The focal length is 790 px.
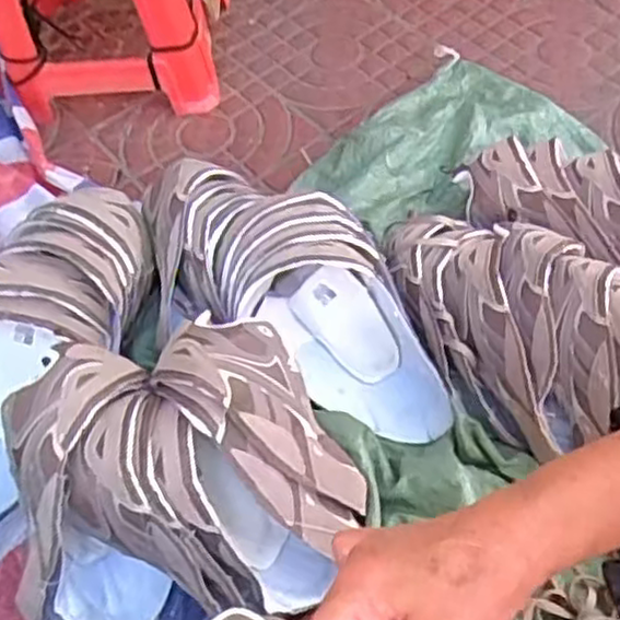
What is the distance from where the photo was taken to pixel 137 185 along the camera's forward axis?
1073 millimetres

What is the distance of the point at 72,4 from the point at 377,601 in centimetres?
114.7

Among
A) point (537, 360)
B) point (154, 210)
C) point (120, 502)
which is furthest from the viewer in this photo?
point (154, 210)

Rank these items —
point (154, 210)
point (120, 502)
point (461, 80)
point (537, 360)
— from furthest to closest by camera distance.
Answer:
point (461, 80), point (154, 210), point (537, 360), point (120, 502)

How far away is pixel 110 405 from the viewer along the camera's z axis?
0.725 m

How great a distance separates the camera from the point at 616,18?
116.4 cm

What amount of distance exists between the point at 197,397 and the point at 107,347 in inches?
6.23

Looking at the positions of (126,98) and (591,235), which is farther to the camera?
(126,98)

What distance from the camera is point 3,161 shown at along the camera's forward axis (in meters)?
1.050

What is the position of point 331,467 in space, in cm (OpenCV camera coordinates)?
(2.1, 14.8, 75.6)

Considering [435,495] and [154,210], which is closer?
[435,495]

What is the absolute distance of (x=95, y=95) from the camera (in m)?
1.125

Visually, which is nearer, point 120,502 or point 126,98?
point 120,502

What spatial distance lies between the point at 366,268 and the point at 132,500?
0.959 ft

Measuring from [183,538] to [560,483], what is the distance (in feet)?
1.440

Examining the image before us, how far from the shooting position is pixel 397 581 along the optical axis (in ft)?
1.093

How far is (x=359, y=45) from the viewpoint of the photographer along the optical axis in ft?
3.854

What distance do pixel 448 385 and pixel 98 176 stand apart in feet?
1.900

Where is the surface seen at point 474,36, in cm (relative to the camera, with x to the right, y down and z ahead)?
(25.2, -42.0, 116.7)

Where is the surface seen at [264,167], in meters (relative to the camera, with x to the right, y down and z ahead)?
(-0.063, -0.196, 1.076)

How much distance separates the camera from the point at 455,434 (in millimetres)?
806

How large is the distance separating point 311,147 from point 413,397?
41.6 centimetres

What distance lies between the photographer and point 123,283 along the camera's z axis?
842 mm
